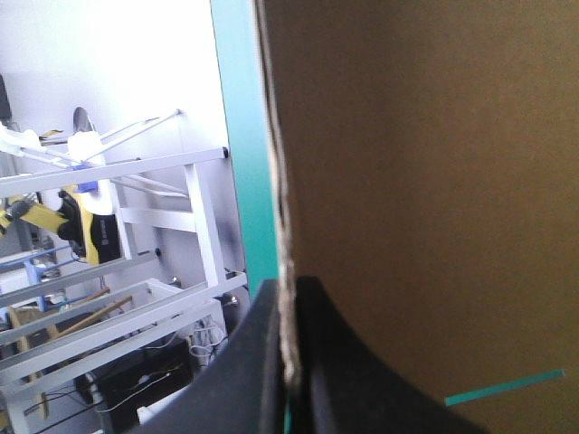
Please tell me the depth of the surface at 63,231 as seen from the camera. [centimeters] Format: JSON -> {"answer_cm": 337.2}
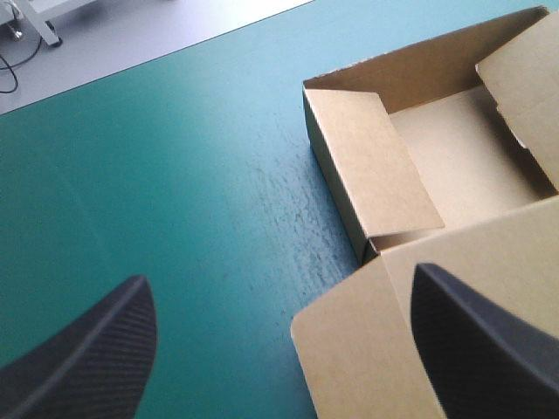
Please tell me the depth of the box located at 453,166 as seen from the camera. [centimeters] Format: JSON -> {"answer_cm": 50.7}
